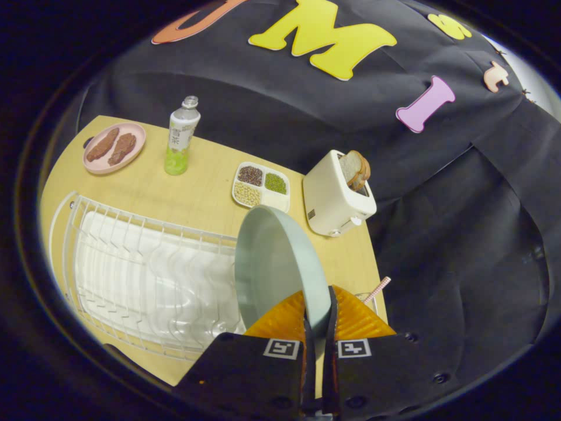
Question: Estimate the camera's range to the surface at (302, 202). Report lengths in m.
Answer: ~0.585 meters

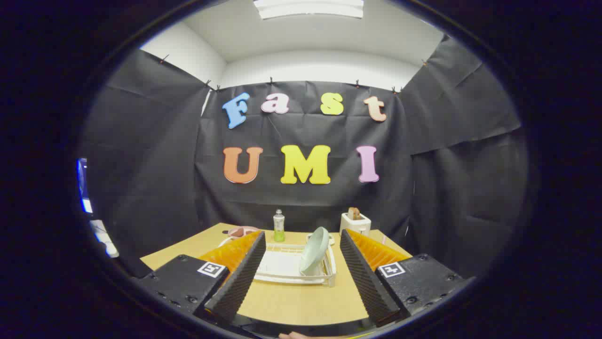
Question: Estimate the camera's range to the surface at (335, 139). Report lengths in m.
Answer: ~1.086 meters

